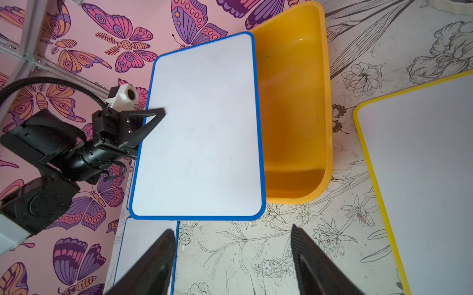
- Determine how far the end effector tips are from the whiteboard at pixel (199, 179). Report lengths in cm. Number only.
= 15.3
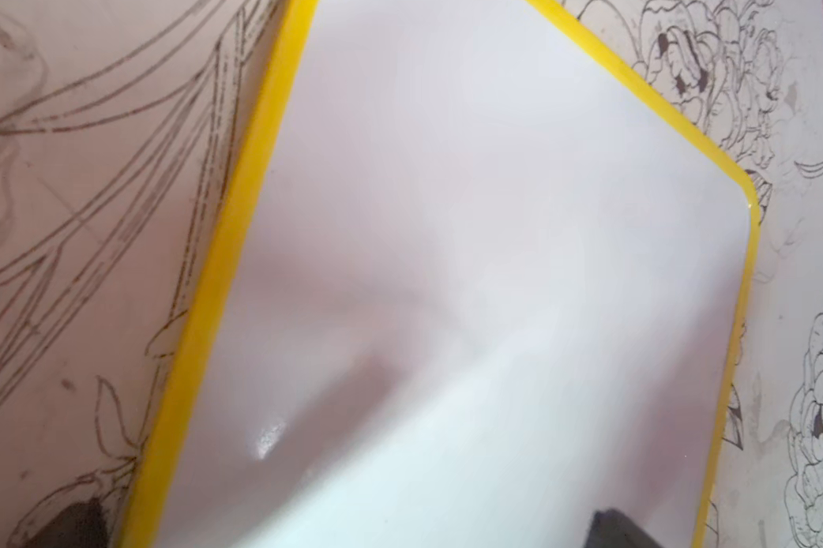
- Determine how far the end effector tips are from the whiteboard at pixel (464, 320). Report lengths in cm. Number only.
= 5.8
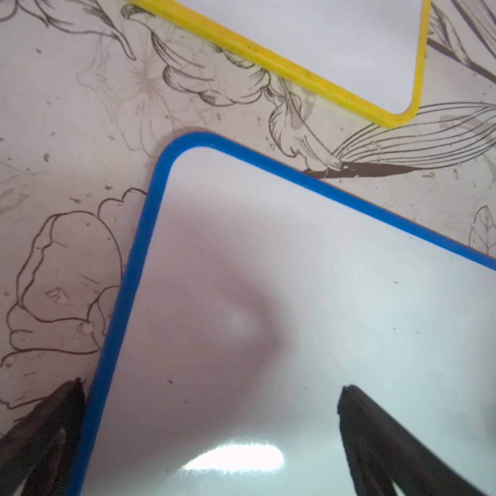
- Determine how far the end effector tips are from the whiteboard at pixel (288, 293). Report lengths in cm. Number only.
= 5.1
